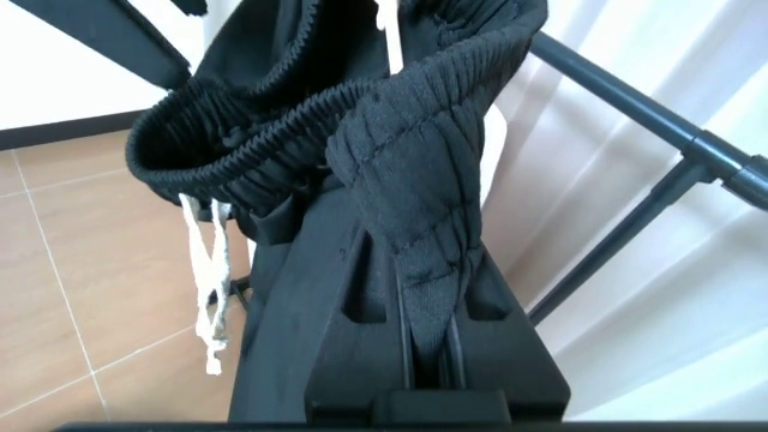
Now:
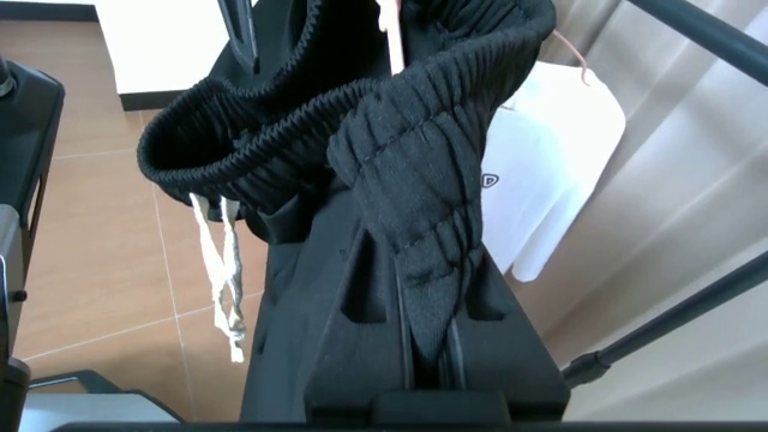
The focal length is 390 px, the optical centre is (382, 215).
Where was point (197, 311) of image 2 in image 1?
[115, 363]
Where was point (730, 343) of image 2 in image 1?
[615, 301]
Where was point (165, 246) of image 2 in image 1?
[67, 298]
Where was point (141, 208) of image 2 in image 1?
[30, 259]
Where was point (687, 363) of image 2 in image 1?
[587, 324]
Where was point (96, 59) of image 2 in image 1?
out of view
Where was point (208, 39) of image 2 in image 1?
[87, 63]
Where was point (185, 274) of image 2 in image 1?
[96, 324]
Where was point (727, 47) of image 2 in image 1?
[565, 66]
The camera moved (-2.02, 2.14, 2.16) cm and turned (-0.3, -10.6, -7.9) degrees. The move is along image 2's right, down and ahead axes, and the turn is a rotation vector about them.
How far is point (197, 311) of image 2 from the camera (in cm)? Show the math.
Same point in image 1: (115, 363)
Lens distortion: small
Without the rotation = (115, 363) rotated by (0.3, 10.6, 7.9) degrees = (195, 316)
Disparity in y = 316 - 311 = 5 px, too small to triangulate
Depth ≈ 124.5 cm
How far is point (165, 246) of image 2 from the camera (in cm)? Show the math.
Same point in image 1: (67, 298)
Lens distortion: small
Without the rotation = (67, 298) rotated by (0.3, 10.6, 7.9) degrees = (165, 252)
Disparity in y = 252 - 246 = 6 px, too small to triangulate
Depth ≈ 136.0 cm
